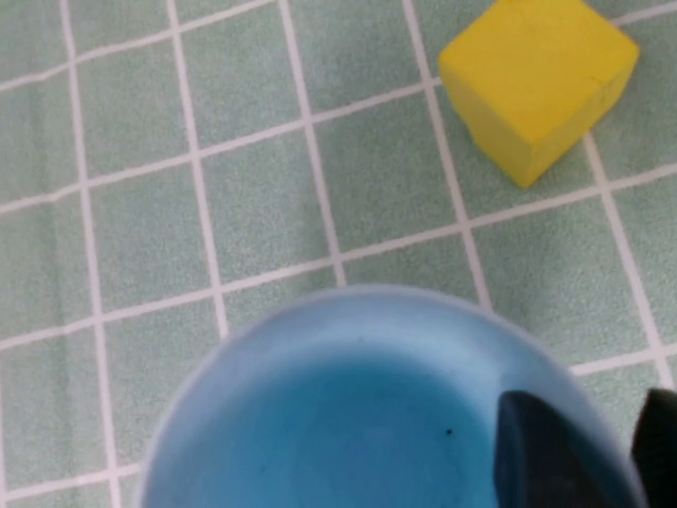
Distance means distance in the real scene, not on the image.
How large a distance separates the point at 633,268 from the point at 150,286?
169 mm

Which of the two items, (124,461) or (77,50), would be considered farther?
(77,50)

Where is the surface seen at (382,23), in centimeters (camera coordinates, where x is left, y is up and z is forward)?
(-2.0, 9.1, 24.5)

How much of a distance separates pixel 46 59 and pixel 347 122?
0.137m

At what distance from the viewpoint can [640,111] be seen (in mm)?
214

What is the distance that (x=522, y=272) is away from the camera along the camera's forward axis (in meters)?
0.210

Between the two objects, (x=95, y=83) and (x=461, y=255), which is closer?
(x=461, y=255)

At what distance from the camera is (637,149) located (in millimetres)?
210

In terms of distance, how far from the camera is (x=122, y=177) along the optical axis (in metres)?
0.257

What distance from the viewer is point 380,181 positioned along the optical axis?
233 millimetres

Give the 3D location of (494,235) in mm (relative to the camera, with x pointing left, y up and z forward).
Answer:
(-56, 9, 217)

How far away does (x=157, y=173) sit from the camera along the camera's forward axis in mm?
254

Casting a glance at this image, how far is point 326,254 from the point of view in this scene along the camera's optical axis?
0.759 ft

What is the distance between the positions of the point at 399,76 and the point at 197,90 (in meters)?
0.081

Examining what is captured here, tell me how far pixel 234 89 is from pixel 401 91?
0.066m

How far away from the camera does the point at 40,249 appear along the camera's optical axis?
258 mm

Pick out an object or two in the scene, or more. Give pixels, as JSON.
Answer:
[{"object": "cup", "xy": [360, 422]}]

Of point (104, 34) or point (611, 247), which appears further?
point (104, 34)
